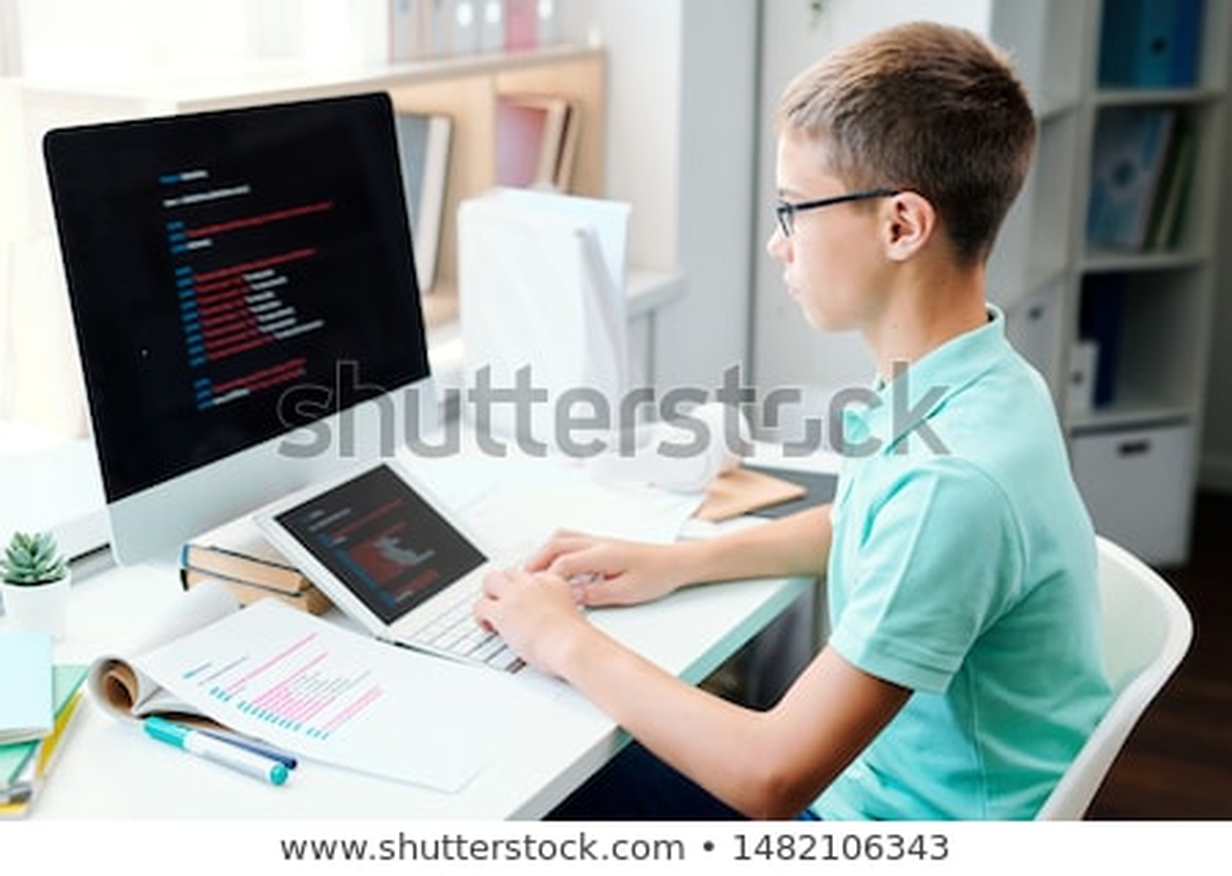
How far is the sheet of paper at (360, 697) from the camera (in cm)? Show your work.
Endpoints: (173, 641), (508, 749)
True size: about 28.7 cm
Size in pixels = sqrt((508 - 173)^2 + (749 - 641)^2) = 352 px
Focal length: about 1600 px
Depth = focal length * true size / size in pixels = 1600 * 28.7 / 352 = 130.5 cm
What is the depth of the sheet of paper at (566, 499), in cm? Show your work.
Endpoints: (410, 479), (702, 500)
True size: about 32.5 cm
Size in pixels = sqrt((702 - 410)^2 + (500 - 479)^2) = 293 px
Depth = focal length * true size / size in pixels = 1600 * 32.5 / 293 = 177.5 cm
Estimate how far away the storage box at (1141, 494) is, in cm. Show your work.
Endpoints: (1152, 425), (1152, 566)
True size: about 30.2 cm
Size in pixels = 566 - 425 = 141 px
Depth = focal length * true size / size in pixels = 1600 * 30.2 / 141 = 342.7 cm
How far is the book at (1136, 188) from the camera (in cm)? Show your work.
Endpoints: (1138, 108), (1115, 251)
True size: about 30.5 cm
Size in pixels = sqrt((1138 - 1115)^2 + (251 - 108)^2) = 145 px
Depth = focal length * true size / size in pixels = 1600 * 30.5 / 145 = 336.6 cm
